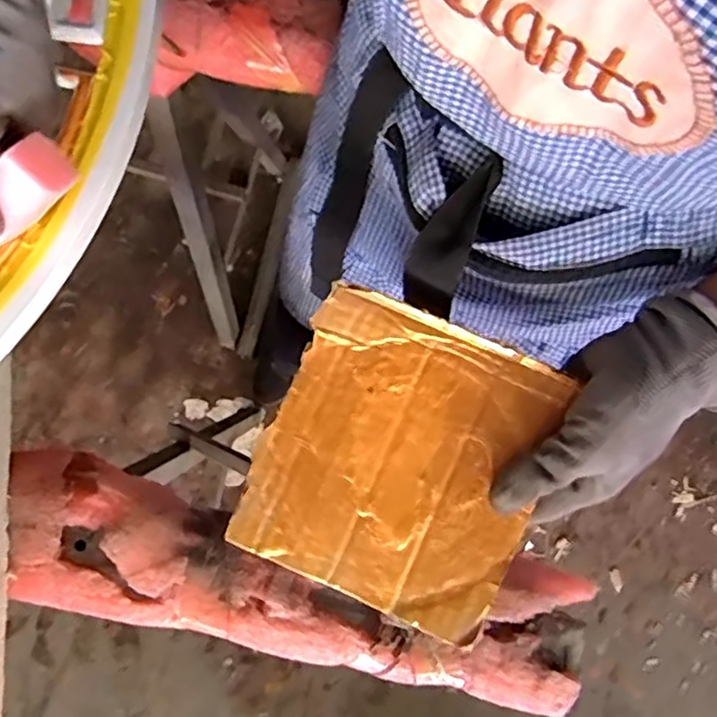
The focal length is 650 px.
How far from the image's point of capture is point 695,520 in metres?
1.278

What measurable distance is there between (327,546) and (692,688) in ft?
4.039

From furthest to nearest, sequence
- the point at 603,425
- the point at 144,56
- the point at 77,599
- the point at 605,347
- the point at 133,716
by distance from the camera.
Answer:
the point at 133,716
the point at 77,599
the point at 144,56
the point at 605,347
the point at 603,425

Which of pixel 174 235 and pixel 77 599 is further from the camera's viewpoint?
pixel 174 235

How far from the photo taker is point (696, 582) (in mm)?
1276

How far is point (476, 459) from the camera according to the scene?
0.358 metres

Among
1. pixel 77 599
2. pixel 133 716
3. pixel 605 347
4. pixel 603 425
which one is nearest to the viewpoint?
pixel 603 425

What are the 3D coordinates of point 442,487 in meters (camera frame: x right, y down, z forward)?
(0.047, 0.072, 0.359)

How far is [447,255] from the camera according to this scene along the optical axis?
13.67 inches

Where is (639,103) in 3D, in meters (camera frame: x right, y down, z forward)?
(0.096, -0.087, 0.221)

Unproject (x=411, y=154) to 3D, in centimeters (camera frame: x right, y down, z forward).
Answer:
(3.0, -11.6, 36.6)

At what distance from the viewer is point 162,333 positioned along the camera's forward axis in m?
1.306

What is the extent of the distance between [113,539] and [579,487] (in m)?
0.356

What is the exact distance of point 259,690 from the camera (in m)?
1.219

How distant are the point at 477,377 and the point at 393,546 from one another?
0.105m

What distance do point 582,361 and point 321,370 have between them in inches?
5.76

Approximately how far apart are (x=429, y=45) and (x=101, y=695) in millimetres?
1314

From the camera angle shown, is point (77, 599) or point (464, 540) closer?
point (464, 540)

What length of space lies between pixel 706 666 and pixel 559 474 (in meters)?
1.229

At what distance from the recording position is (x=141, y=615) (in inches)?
19.90

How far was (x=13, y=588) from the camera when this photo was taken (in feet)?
1.648

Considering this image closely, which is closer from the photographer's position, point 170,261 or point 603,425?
point 603,425

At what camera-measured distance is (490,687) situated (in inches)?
20.57
